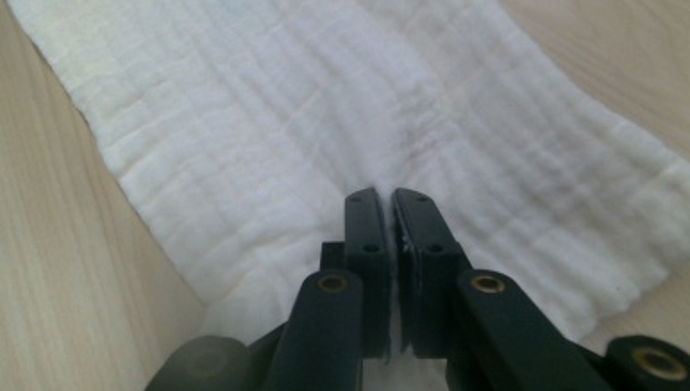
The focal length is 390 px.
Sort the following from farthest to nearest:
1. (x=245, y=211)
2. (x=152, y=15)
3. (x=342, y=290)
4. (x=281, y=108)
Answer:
(x=152, y=15)
(x=281, y=108)
(x=245, y=211)
(x=342, y=290)

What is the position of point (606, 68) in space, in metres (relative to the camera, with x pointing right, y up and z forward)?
(0.092, 0.044, 0.133)

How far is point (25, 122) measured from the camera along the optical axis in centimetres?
14.5

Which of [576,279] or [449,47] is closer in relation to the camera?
[576,279]

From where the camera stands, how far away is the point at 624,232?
90mm

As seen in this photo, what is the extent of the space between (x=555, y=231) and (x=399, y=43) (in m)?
0.081

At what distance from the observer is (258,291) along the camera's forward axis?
91mm

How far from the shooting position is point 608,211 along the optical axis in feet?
0.301

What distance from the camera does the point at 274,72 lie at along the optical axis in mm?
134

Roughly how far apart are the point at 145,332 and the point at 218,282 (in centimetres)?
2.9

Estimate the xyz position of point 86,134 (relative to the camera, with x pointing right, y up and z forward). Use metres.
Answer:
(-0.093, 0.022, 0.140)

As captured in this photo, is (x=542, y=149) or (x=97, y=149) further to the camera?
(x=97, y=149)

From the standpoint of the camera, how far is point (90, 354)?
10.8 centimetres

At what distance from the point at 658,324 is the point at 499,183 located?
0.056 m

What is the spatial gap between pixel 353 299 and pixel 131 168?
10.2cm

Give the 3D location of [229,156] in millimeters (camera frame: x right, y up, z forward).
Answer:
(-34, 11, 114)

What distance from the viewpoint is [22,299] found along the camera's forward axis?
0.116 m

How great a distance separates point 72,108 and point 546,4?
0.184 m

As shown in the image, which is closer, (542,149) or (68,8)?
(542,149)

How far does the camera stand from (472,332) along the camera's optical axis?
6.2 cm

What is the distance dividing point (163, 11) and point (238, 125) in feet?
0.256

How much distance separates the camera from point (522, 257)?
9.2cm

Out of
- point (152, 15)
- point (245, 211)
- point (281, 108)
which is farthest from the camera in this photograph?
point (152, 15)
